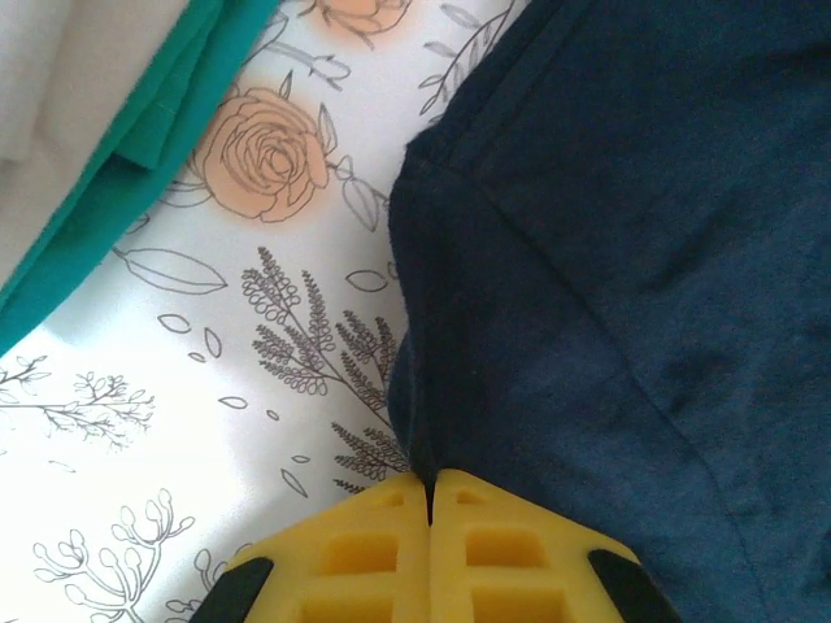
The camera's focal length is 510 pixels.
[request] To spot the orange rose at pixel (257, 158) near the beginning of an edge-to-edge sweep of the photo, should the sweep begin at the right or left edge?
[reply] left
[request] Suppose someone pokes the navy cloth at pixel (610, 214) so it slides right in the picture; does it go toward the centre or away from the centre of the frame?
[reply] away from the centre
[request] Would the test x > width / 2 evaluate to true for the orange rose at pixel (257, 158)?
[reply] no
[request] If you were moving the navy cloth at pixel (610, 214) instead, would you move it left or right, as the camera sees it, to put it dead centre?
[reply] left
